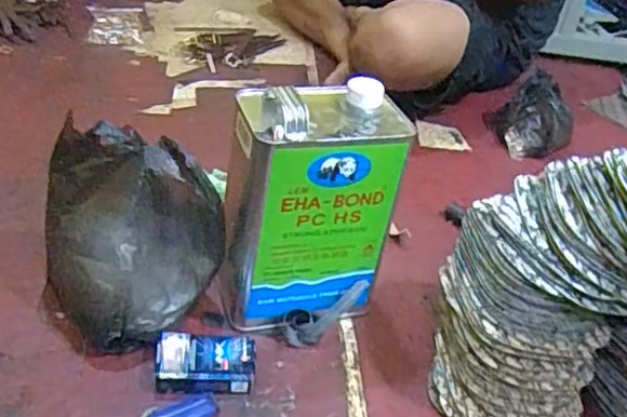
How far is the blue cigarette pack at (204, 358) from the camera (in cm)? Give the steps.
Edge pixels: (154, 362), (255, 363)
Physical size ~ 10.0 cm
Apparent size = sqrt((255 - 154)**2 + (363 - 362)**2) = 101 px
Focal length ~ 680 px
Depth = focal length * physical size / apparent size = 680 * 10.0 / 101 = 67.3 cm
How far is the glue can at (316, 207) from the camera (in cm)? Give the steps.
Edge pixels: (271, 87), (271, 327)
Physical size ~ 25.6 cm
Apparent size = 327 - 87 = 240 px
Depth = focal length * physical size / apparent size = 680 * 25.6 / 240 = 72.5 cm
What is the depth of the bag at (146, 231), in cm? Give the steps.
Edge pixels: (109, 122), (109, 353)
Physical size ~ 24.0 cm
Apparent size = 353 - 122 = 231 px
Depth = focal length * physical size / apparent size = 680 * 24.0 / 231 = 70.6 cm
